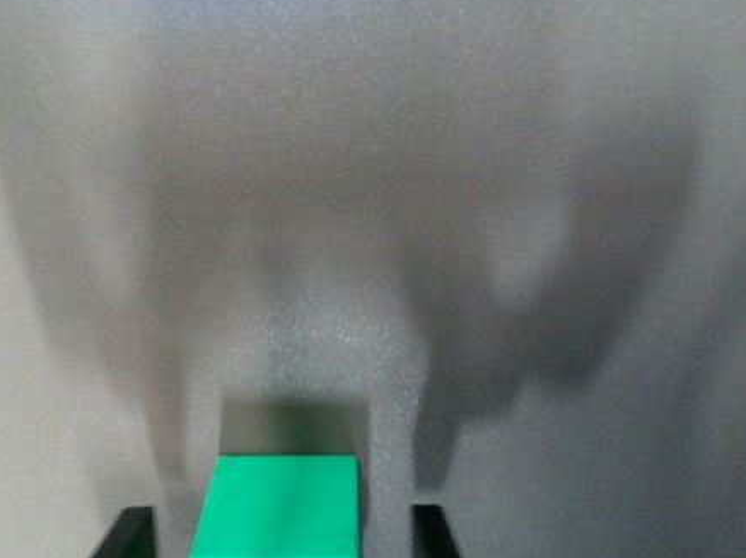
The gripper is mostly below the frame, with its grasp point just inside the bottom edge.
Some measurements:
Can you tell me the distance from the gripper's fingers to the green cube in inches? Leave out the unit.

1.3

